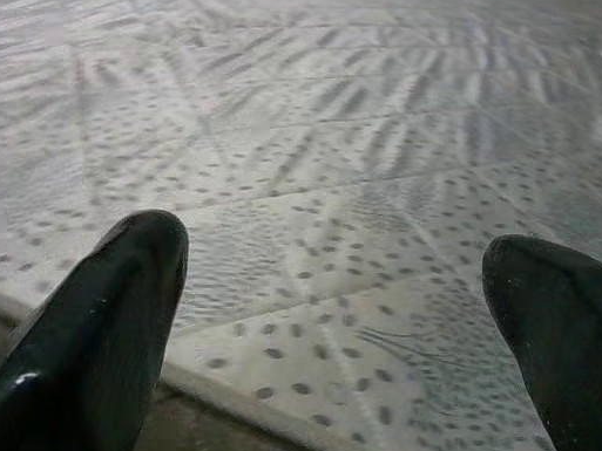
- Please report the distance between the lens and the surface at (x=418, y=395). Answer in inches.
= 9.0
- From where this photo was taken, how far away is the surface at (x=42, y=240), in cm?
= 29.0
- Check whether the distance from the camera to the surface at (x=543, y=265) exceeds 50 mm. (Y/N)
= Y.
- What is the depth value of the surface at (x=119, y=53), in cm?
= 54.0
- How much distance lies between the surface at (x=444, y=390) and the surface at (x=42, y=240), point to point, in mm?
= 243
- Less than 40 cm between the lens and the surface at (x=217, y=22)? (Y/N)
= N.
